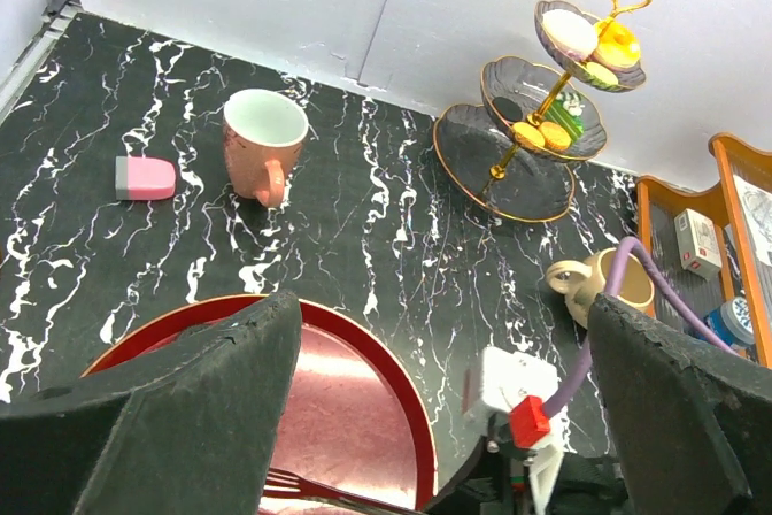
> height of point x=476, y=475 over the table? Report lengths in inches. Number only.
6.2
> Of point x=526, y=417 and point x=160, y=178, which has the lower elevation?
point x=160, y=178
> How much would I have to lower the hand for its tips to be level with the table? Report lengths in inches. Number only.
13.7
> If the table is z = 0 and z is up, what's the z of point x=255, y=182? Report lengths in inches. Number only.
1.9
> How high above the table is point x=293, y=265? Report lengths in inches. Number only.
0.0
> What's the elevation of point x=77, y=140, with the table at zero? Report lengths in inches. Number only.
0.0
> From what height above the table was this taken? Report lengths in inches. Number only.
18.3
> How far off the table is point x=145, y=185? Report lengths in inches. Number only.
0.8
